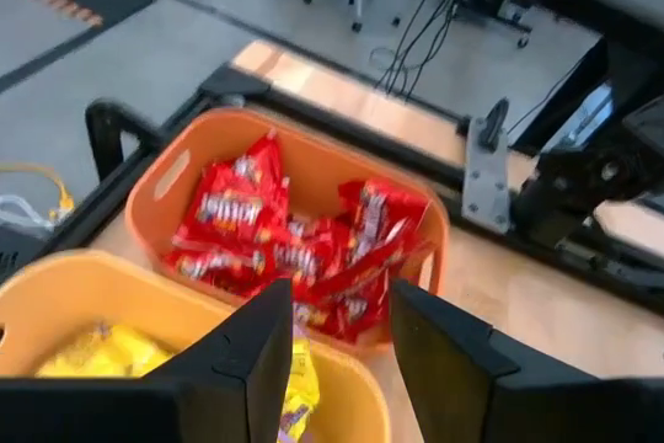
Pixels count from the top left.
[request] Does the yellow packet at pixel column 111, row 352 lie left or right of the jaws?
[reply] Confirmed: left.
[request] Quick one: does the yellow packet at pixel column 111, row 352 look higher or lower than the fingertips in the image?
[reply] The yellow packet at pixel column 111, row 352 is lower in the image.
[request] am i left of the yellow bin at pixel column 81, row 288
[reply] No
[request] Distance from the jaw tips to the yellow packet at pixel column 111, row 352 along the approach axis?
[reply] 9.8 centimeters from the fingertips.
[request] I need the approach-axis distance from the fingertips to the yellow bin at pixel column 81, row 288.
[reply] 9.8 centimeters or so.
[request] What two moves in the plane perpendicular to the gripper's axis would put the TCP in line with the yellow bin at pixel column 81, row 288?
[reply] It's 14.0 centimeters to the left and 5.3 centimeters down.
